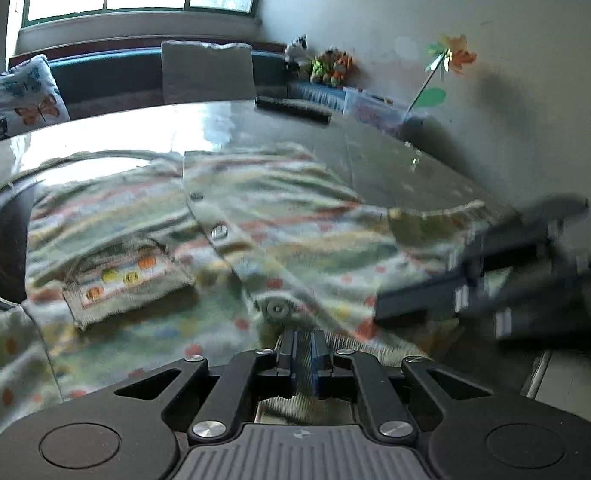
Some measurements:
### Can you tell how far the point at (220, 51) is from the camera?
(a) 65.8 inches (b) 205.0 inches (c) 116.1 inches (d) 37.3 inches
a

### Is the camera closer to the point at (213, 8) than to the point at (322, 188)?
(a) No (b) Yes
a

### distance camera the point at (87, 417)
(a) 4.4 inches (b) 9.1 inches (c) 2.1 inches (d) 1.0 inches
c

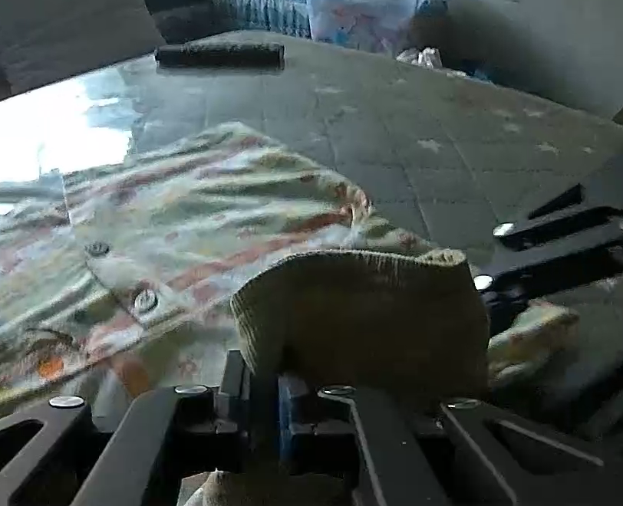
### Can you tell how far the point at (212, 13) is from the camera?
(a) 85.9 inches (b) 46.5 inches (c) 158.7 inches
a

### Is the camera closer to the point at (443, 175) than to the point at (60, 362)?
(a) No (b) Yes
a

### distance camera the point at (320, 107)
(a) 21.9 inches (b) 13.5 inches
a

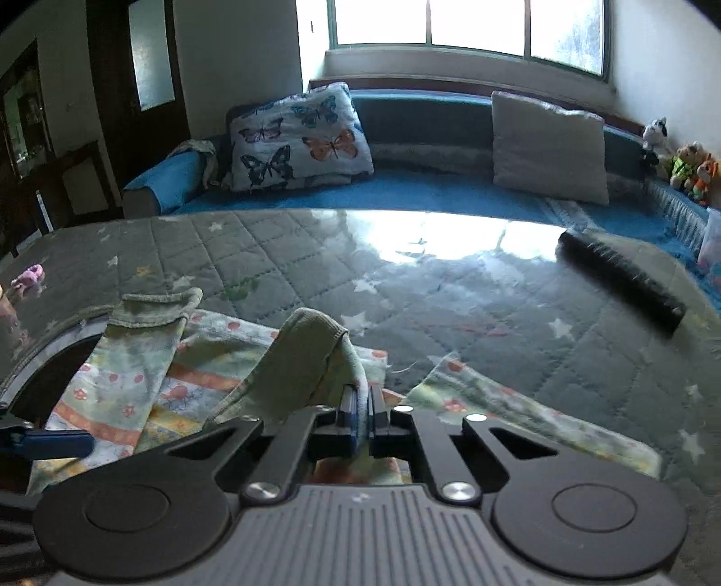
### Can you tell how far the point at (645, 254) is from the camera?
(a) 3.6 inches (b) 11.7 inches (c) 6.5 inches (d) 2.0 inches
b

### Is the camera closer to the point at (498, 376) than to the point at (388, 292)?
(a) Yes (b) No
a

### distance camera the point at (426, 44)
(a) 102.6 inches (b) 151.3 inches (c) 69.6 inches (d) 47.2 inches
c

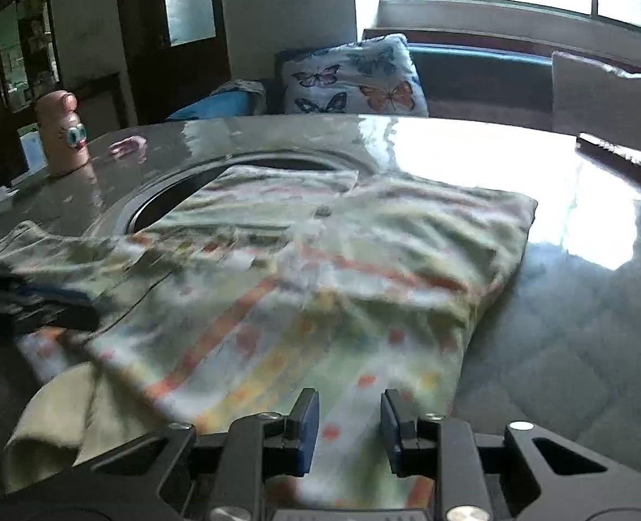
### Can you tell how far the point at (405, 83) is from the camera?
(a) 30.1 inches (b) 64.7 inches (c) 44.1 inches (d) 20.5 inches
b

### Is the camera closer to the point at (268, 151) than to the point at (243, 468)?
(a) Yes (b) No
b

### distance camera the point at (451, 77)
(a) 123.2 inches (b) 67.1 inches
b

